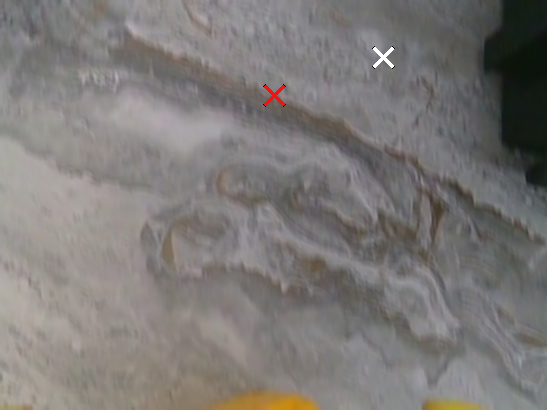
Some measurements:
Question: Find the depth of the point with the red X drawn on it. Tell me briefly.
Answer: The point with the red X drawn on it sits about 18.8 centimetres away.

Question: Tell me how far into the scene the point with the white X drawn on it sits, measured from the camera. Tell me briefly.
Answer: The point with the white X drawn on it sits about 20.8 centimetres away.

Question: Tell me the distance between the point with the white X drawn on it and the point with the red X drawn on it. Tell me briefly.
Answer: They're about 4.7 centimetres apart.

